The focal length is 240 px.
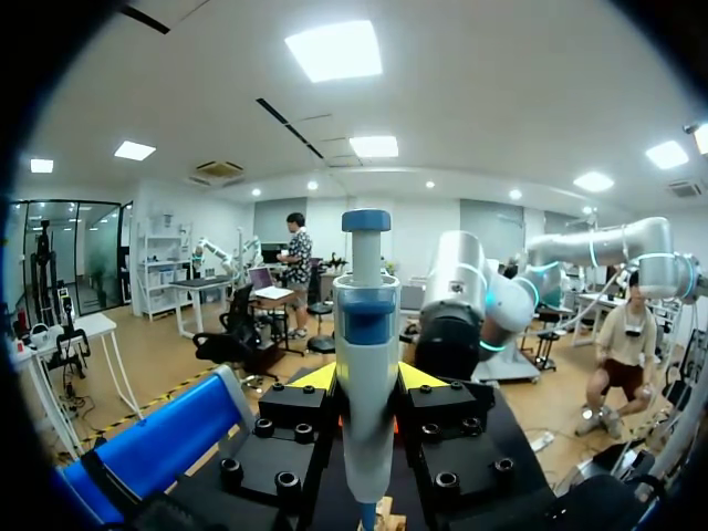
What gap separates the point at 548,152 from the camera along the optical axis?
6.665 ft

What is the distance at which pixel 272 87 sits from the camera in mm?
1428

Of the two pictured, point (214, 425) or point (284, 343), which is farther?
point (284, 343)

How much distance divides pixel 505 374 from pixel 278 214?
19.623 ft

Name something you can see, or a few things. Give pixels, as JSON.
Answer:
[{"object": "pipette", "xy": [366, 321]}]

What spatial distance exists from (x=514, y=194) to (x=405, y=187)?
2.34 metres

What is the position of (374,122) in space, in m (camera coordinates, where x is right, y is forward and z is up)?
(0.099, 2.214, 1.729)

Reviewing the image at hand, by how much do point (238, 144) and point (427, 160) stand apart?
2794 mm

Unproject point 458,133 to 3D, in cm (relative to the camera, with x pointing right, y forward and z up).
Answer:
(109.9, 224.6, 170.2)

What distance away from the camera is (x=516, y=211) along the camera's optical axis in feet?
15.61

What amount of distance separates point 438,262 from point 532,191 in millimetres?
4695

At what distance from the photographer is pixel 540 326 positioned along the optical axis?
3381 mm

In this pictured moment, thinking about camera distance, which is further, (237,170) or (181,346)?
(237,170)

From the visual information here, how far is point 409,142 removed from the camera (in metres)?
2.69

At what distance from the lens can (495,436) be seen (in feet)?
1.35

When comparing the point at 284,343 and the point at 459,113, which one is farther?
the point at 284,343

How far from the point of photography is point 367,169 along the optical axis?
361.9 cm

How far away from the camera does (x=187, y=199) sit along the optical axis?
364.2cm
